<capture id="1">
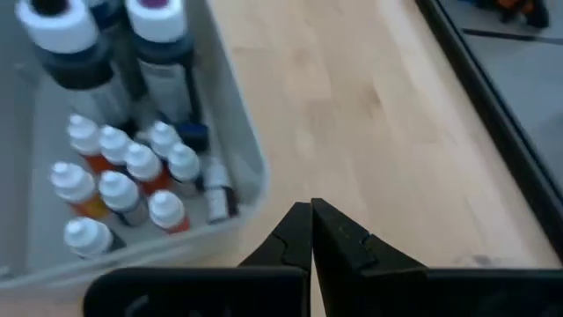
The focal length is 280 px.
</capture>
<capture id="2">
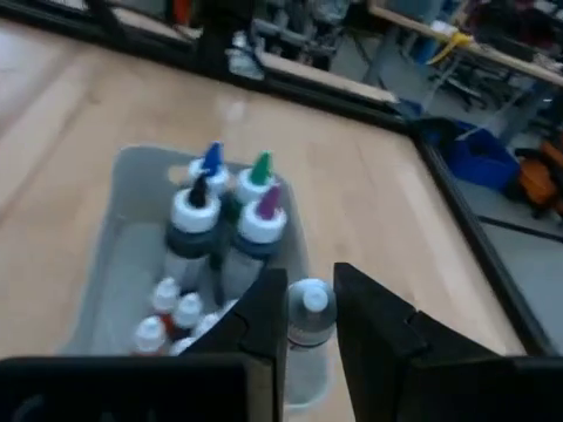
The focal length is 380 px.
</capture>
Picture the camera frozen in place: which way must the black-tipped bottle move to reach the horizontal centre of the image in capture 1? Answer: Right.
